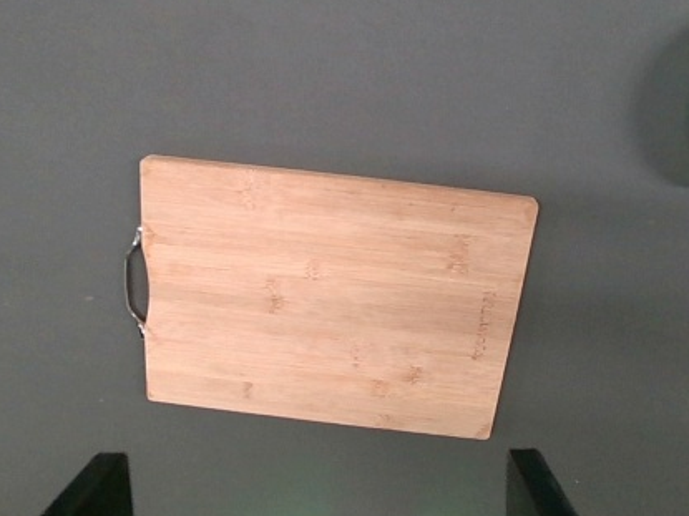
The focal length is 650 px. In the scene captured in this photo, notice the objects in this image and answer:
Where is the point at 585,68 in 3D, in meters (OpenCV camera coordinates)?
(0.188, -0.148, 0.493)

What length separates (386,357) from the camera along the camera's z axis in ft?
1.919

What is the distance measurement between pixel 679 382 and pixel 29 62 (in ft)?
2.073

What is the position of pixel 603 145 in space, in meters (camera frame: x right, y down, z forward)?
(0.210, -0.091, 0.513)

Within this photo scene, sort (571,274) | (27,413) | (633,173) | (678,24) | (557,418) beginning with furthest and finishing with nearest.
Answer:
1. (27,413)
2. (557,418)
3. (571,274)
4. (633,173)
5. (678,24)

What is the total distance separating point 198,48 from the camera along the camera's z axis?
1.673 ft

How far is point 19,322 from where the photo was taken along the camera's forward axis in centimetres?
61.4

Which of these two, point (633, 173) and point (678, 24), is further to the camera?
point (633, 173)

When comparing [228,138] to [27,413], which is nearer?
[228,138]

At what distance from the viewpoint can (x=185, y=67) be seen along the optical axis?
51.6 centimetres

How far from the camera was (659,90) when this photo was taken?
494 mm

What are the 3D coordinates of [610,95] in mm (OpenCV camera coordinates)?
(210, -128, 498)

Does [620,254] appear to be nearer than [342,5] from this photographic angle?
No

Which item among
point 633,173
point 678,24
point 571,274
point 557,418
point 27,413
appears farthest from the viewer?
point 27,413

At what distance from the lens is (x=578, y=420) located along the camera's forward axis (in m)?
0.608

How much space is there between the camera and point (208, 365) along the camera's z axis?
604mm

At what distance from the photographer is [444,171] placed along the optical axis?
1.739ft

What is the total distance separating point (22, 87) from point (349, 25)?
27.4 centimetres

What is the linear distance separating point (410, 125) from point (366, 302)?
158mm

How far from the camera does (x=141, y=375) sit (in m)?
0.625

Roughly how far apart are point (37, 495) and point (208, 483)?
18.8 centimetres

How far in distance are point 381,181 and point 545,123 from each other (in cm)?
14.0

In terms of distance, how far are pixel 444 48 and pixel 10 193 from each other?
1.281 ft
